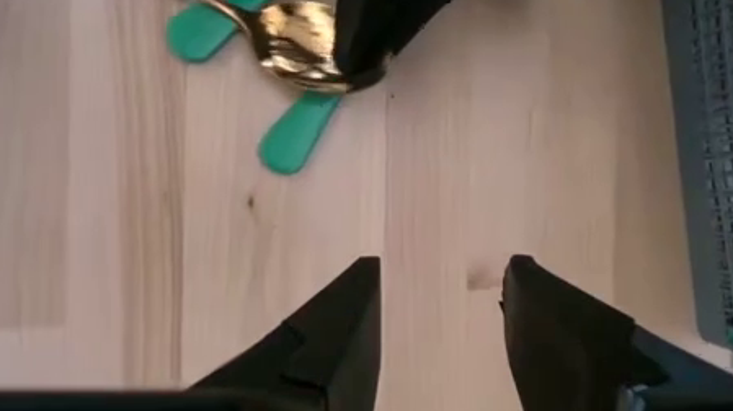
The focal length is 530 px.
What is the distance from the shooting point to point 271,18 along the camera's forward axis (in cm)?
24.6

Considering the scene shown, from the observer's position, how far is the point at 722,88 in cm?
28.0

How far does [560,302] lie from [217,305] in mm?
198

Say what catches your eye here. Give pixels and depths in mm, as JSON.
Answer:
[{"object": "gold spoon", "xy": [293, 38], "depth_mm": 247}]

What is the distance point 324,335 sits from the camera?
7.1 cm

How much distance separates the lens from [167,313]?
24.4cm

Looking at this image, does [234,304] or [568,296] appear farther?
[234,304]

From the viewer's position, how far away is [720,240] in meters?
0.299

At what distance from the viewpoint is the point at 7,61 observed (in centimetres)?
22.3

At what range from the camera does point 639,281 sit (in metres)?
0.313

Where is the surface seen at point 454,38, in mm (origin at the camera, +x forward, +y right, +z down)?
(274, 47, -88)

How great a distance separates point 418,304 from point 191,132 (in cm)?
13.9

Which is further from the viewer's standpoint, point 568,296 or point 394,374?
point 394,374

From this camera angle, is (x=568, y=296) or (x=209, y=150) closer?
(x=568, y=296)

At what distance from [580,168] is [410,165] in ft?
0.342

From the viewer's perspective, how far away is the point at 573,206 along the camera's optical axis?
0.299m

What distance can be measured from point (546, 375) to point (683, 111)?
0.291 metres

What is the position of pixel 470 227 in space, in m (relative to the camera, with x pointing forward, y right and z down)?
(0.282, 0.056, 0.012)
